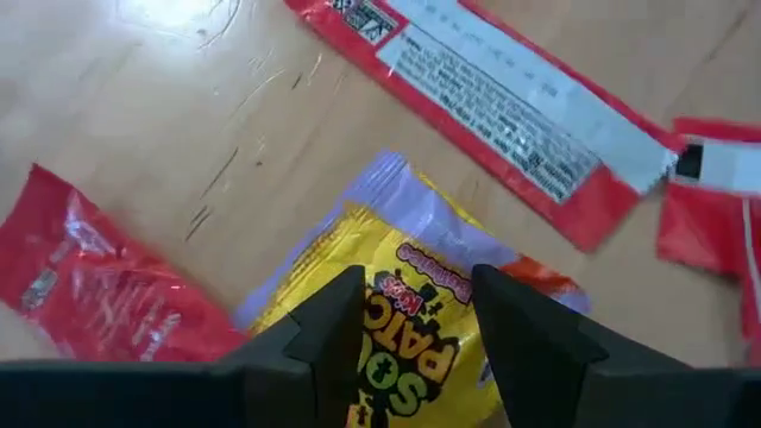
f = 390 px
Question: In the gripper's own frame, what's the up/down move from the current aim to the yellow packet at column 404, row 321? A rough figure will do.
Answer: Looks like 9 millimeters down.

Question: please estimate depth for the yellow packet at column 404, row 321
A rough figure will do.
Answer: That's 109 millimeters.

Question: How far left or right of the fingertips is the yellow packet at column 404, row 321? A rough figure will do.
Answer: Best guess: 4 millimeters left.

